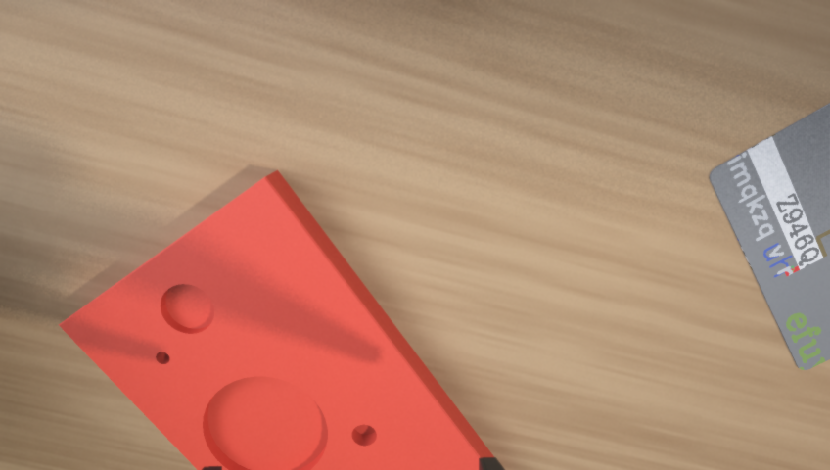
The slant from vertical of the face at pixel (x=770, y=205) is 90°.
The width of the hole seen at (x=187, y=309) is 1.8 centimetres.
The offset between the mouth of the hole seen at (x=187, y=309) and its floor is 0.4 centimetres.
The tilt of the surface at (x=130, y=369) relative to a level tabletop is 0°.
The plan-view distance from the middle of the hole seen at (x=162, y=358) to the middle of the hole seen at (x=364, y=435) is 7.3 centimetres.
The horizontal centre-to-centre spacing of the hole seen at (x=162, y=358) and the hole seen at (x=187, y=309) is 2.1 centimetres.
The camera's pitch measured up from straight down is 16°.
